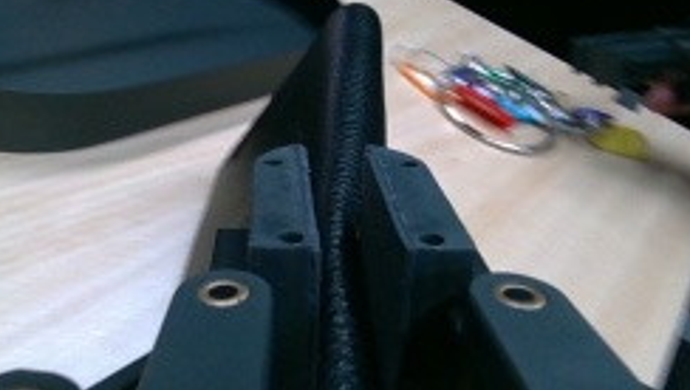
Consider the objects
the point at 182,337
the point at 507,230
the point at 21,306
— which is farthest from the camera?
the point at 507,230

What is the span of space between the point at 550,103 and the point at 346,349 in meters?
0.411

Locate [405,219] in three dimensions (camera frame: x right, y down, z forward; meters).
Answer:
(0.008, 0.003, 0.084)

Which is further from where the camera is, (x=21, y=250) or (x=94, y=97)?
(x=94, y=97)

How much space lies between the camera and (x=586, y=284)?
1.034 ft

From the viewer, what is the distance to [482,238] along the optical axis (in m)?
0.312

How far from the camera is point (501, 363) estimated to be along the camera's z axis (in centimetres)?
6.6

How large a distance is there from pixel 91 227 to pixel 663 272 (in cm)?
29.3

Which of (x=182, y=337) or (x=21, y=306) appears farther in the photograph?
(x=21, y=306)

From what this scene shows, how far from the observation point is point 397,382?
0.273 ft

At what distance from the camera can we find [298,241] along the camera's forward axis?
8.1cm

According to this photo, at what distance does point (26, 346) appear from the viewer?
0.179 metres

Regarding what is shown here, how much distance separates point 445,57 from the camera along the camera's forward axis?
0.491 m

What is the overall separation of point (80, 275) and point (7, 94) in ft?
0.255

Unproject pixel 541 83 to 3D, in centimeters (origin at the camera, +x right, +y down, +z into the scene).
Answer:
(15.8, -9.2, 51.8)

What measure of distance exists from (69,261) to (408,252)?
16.8cm

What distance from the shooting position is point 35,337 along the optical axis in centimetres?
18.2

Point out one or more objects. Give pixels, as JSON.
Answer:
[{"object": "wallet", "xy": [352, 176]}]
